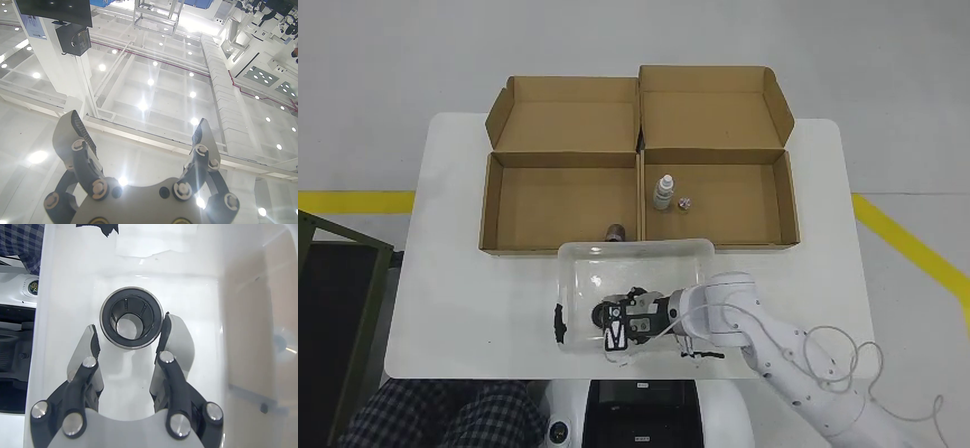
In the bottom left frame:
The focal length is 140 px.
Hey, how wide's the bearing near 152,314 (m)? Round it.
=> 0.05 meters.
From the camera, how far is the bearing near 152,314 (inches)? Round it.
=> 4 inches.
